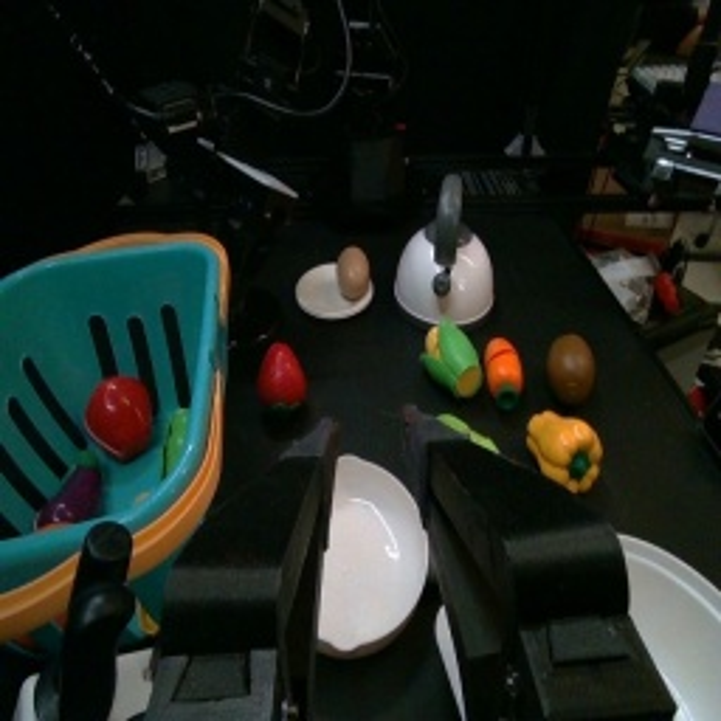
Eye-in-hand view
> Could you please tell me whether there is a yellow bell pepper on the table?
Yes, there is a yellow bell pepper on the table.
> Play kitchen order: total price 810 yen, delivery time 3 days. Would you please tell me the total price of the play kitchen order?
The total price of the order is 810 yen.
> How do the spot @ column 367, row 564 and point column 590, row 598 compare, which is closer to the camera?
Looks like point column 590, row 598.
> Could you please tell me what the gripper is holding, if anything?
The gripper's jaws are open and do not appear to be holding anything.
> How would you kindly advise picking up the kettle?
Grasp it by its top handle.
